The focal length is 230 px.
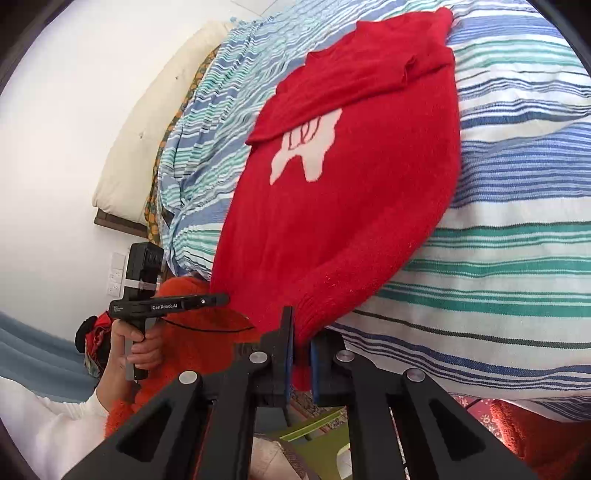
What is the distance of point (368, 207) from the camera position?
160 mm

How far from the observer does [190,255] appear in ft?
1.714

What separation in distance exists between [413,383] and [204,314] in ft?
1.293

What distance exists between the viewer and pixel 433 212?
0.109 m

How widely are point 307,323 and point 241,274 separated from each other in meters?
0.206

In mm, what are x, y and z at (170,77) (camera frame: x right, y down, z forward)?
(-776, -1065, 898)

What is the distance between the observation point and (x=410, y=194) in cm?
13.4

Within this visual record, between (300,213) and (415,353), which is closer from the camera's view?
(415,353)

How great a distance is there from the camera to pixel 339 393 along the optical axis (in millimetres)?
68

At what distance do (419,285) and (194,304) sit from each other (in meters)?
0.249

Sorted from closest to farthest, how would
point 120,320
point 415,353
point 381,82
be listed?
point 415,353 → point 381,82 → point 120,320

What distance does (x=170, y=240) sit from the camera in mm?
789

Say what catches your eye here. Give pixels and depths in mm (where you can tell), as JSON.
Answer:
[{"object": "cream pillow", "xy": [148, 122], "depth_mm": 884}, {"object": "striped bedspread", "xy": [517, 207]}]

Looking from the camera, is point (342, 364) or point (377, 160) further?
point (377, 160)

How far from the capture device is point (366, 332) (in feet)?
0.489

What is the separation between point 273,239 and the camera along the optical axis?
24.5 cm

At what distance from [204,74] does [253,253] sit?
127.0cm

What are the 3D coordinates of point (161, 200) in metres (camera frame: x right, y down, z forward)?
(-0.592, -0.229, 0.831)
